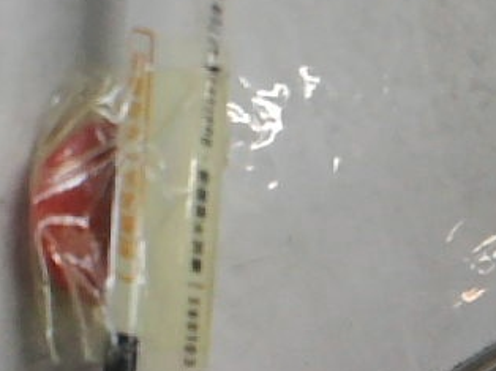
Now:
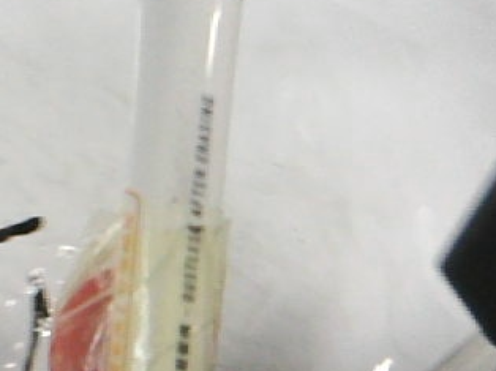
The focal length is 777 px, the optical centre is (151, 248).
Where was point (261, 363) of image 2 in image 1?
out of view
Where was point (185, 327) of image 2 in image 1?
moved
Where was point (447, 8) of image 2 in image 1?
out of view
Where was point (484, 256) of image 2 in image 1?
moved
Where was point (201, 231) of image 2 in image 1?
moved
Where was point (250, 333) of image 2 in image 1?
out of view
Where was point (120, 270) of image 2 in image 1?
moved
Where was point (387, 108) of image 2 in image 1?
out of view
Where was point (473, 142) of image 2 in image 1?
out of view
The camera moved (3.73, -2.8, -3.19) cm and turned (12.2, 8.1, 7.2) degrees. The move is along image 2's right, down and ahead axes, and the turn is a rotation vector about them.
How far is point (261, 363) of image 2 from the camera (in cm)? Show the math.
Same point in image 1: out of view, so can't triangulate
Depth by eye ≈ 25.6 cm
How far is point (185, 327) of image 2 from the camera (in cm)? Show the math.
Same point in image 1: it moved, so can't triangulate
Depth by eye ≈ 11.0 cm
